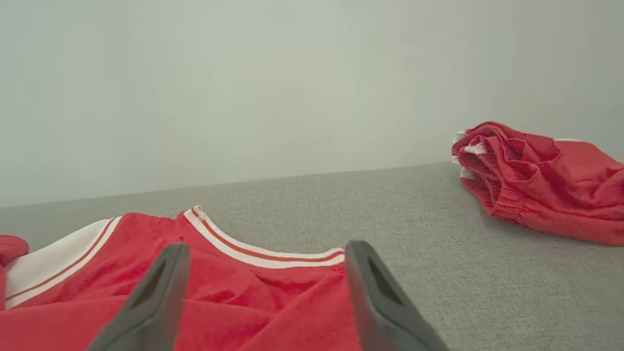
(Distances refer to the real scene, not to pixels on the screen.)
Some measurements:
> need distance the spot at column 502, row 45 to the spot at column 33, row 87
About 66.8 cm, straight-line.
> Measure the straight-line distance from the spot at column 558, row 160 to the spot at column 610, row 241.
Straight line: 7.3 cm.
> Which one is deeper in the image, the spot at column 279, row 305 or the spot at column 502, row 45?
The farther one is the spot at column 502, row 45.
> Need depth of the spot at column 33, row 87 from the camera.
I'd say 55.7 cm.
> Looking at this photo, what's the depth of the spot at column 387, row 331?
7.9 cm, roughly.
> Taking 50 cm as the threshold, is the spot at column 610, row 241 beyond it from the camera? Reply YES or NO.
NO.
